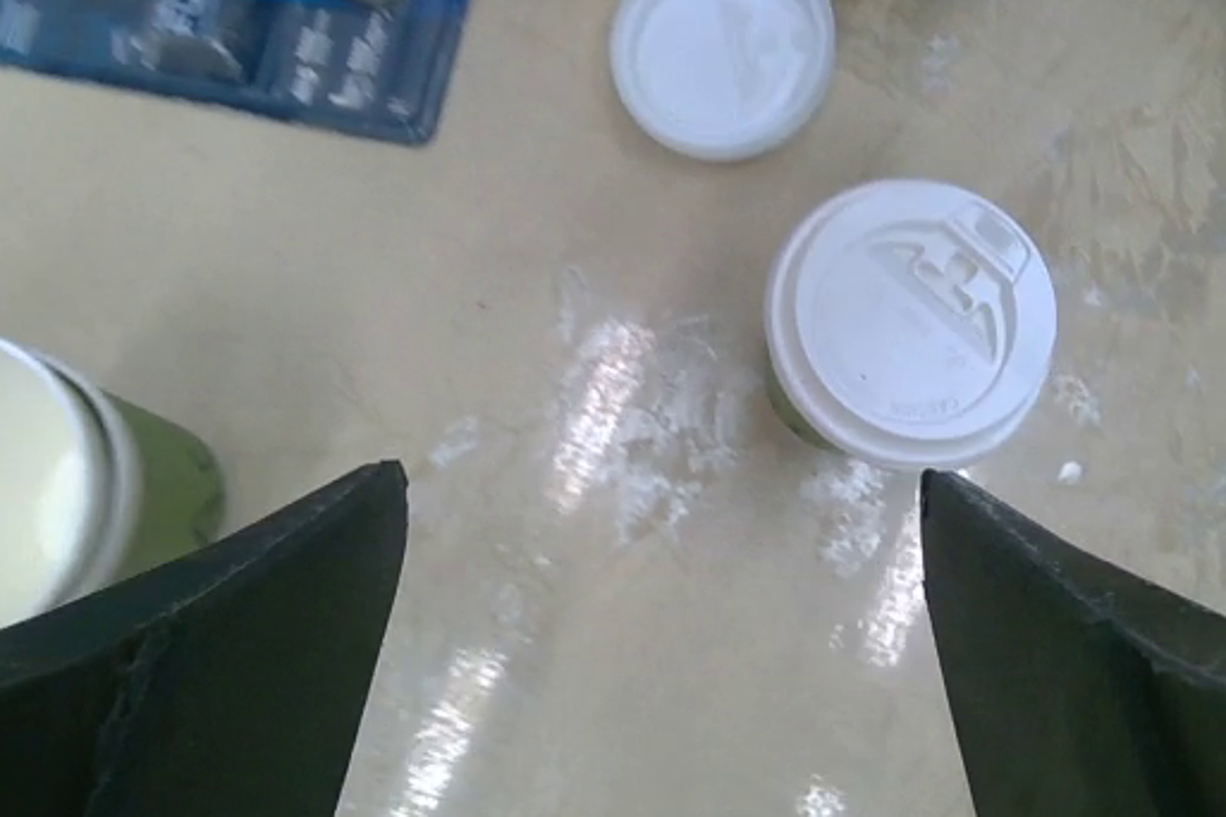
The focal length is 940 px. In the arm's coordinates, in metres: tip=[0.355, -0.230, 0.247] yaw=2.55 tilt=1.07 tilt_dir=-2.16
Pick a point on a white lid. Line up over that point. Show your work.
White lid: pixel (725, 22)
Spot straight below the gripper: (677, 533)
Gap right in the picture ≈ 0.018 m
Gap up in the picture ≈ 0.211 m
Picture right, in the arm's axes = (cos(yaw), sin(yaw)) = (cos(2.55), sin(2.55)) = (-0.830, 0.558)
Picture up, in the arm's axes = (-sin(yaw), cos(yaw)) = (-0.558, -0.830)
Move = gap right × picture right + gap up × picture up = 0.018 × (-0.830, 0.558) + 0.211 × (-0.558, -0.830) = (-0.133, -0.165) m
Goal = tip + move = (0.355, -0.230) + (-0.133, -0.165) = (0.222, -0.395) m
Distance to move = √((-0.133)² + (-0.165)²) = 0.212 m
Lined up before moving (within 0.02 m)? 0.212 ≥ 0.02, so no
